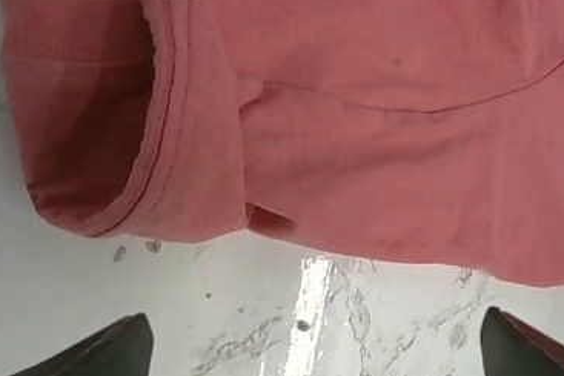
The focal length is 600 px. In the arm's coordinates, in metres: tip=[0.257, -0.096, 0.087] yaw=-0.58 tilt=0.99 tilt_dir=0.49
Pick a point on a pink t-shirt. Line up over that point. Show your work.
Pink t-shirt: pixel (534, 83)
Going straight down, the gripper lands at: (184, 296)
Error right in the image ≈ 0.179 m
Error up in the image ≈ 0.094 m
Image right, in the arm's axes = (cos(yaw), sin(yaw)) = (cos(-0.58), sin(-0.58)) = (0.836, -0.548)
Image up, in the arm's axes = (-sin(yaw), cos(yaw)) = (0.548, 0.836)
Move = error right × image right + error up × image up = 0.179 × (0.836, -0.548) + 0.094 × (0.548, 0.836) = (0.201, -0.020) m
Goal = tip + move = (0.257, -0.096) + (0.201, -0.020) = (0.458, -0.116) m
Length of the move = √(0.201² + (-0.020)²) = 0.202 m
Lined up before the move (within 0.02 m)? 0.202 ≥ 0.02, so no
